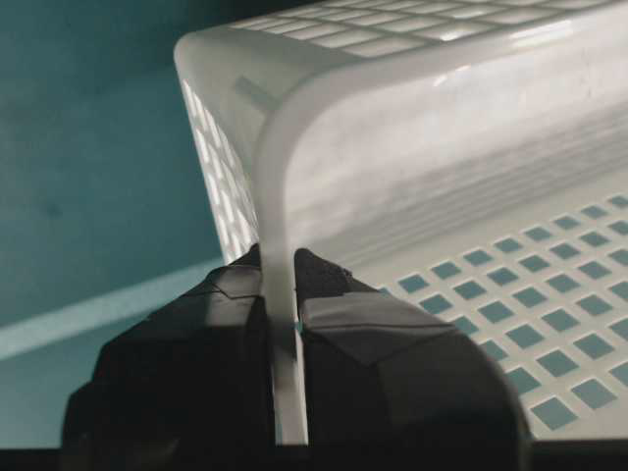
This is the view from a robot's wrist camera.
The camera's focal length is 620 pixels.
Input: Camera-to-point <157, 181> range (centimeters)?
Output: 23.4 cm
Input: What's the distance to point <165, 125> from the camera position (centimeters)?
Output: 22.7 cm
Input: Please estimate how far point <442, 285> lies from point <165, 125>. (in centimeters)
Output: 12.3 cm
Input: Measure point <157, 181> to point <23, 269>, straight line. (in centimeters)
Output: 5.8 cm
Input: Length of the straight line joining point <49, 198> and point <31, 383> (centimeters)?
Output: 7.8 cm
Input: Say whether point <442, 285> is located less than 60 cm from the camera that shot this.
Output: yes
Input: At what distance from the camera does point <23, 269> appear (centimeters)?
Output: 22.6 cm
